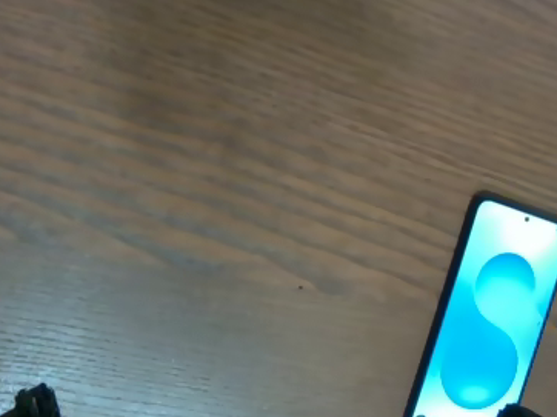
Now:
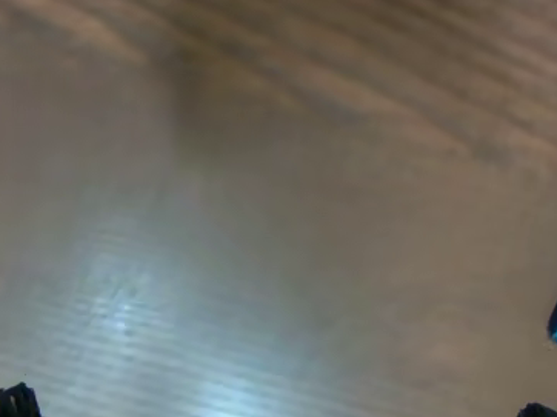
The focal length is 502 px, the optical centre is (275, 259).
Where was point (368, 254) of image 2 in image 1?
[236, 383]
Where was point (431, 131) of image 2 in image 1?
[280, 273]
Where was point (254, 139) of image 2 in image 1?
[123, 295]
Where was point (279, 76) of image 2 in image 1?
[141, 240]
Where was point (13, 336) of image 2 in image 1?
out of view
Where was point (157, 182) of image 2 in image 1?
[34, 341]
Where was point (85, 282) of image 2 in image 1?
out of view
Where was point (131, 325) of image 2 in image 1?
out of view
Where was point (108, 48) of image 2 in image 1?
out of view
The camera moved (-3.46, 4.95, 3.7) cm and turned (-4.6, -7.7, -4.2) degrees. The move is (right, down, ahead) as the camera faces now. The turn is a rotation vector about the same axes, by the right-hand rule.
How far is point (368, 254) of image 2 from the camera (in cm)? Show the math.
Match in image 1: (236, 383)
Lens distortion: small
With the camera's turn undone = (236, 383) rotated by (4.6, 7.7, 4.2) degrees = (296, 340)
Parallax in y = 340 - 254 = 86 px
Pixels from centre = 340 - 259 = 81 px
Depth = (focal length * move down - pixels from centre * move ahead) / parallax = (502 * 4.95 - 81 * 3.7) / 86 = (2484.9 - 299.7) / 86 = 2185.2 / 86 = 25.4 cm
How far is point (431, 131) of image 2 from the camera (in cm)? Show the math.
Match in image 1: (280, 273)
Lens distortion: small
With the camera's turn undone = (280, 273) rotated by (4.6, 7.7, 4.2) degrees = (348, 235)
Parallax in y = 235 - 131 = 104 px
Pixels from centre = 235 - 259 = -24 px
Depth = (focal length * move down - pixels from centre * move ahead) / parallax = (502 * 4.95 - (-24) * 3.7) / 104 = (2484.9 - (-88.8)) / 104 = 2573.7 / 104 = 24.7 cm
